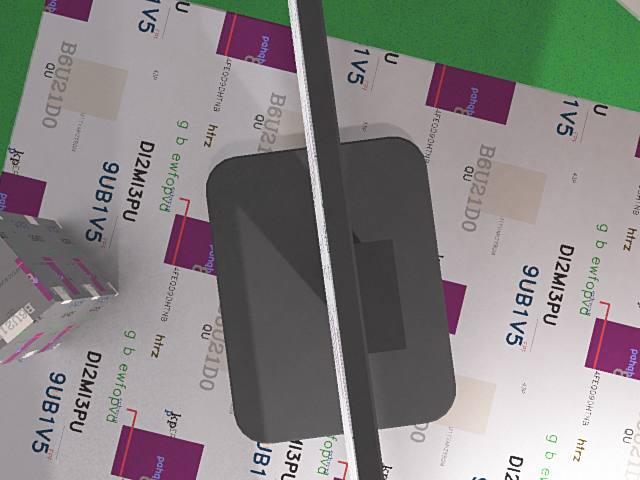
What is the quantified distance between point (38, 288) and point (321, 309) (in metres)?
0.24

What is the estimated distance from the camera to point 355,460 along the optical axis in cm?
33.4

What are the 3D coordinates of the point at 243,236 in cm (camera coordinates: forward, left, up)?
(78.1, 5.8, 0.3)

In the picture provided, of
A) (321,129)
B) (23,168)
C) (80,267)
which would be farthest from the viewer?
(23,168)

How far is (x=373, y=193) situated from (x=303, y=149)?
0.06 m

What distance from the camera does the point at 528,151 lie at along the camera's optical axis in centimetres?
79.4

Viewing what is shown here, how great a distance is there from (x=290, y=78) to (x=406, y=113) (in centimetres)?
9.4

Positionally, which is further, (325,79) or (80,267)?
(80,267)

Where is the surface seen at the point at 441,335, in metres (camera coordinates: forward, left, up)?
(0.780, -0.092, -0.072)

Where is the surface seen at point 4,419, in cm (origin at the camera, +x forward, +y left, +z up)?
(78.7, 24.1, -13.7)

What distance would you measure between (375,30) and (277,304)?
949mm

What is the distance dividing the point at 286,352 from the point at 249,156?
0.497ft

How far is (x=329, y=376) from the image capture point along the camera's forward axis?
0.78m

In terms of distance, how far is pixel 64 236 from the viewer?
77.2 centimetres

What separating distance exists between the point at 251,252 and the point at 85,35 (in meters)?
0.21

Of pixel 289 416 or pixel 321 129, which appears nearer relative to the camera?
pixel 321 129

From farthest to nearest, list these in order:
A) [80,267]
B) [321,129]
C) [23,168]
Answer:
[23,168]
[80,267]
[321,129]

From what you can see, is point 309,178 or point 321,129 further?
point 309,178

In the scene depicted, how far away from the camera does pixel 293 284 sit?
0.78 meters

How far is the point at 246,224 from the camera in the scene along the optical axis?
781 millimetres

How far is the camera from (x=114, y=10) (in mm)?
795

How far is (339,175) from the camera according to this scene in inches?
12.88

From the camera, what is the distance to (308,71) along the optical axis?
0.33 m
